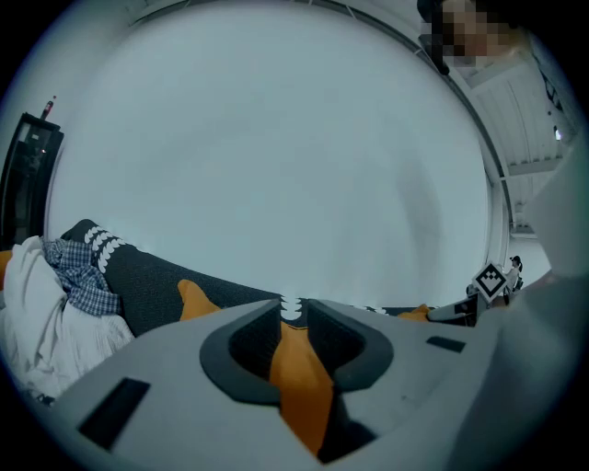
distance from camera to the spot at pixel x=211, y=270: 290 millimetres.
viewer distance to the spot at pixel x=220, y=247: 293 millimetres.
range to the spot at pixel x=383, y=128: 353 millimetres.
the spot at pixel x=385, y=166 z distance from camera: 356 millimetres.
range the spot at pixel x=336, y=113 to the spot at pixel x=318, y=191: 267 millimetres.
